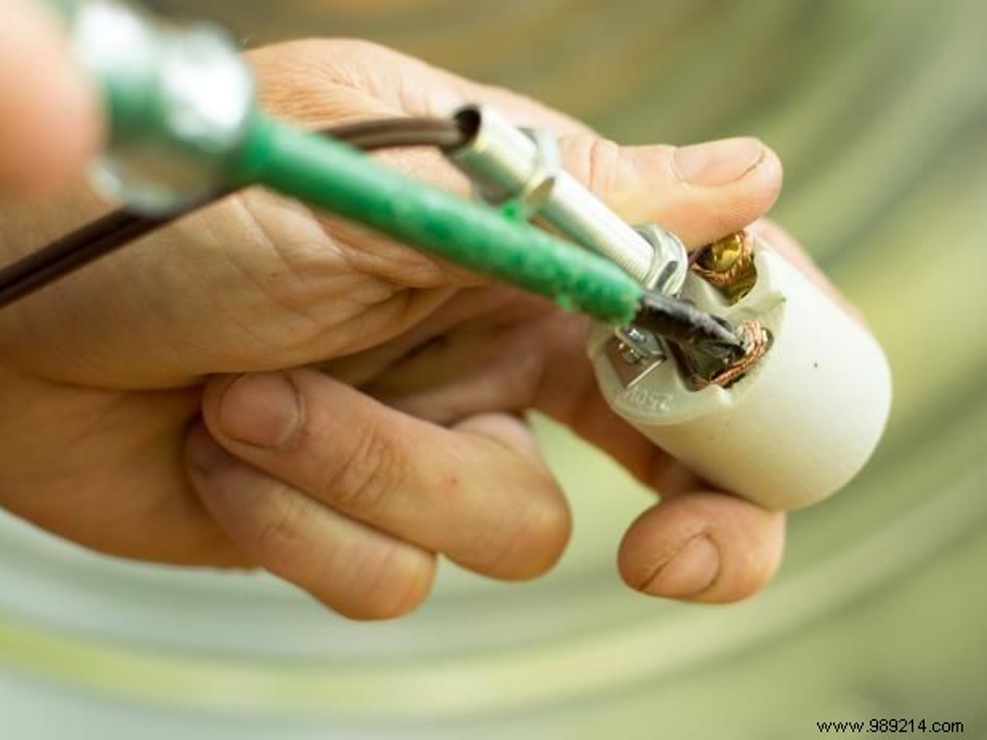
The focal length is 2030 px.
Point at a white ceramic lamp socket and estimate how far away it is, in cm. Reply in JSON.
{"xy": [769, 401], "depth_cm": 37.0}
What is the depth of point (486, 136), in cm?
29.7
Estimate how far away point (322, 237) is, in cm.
38.1
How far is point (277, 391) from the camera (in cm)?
41.4
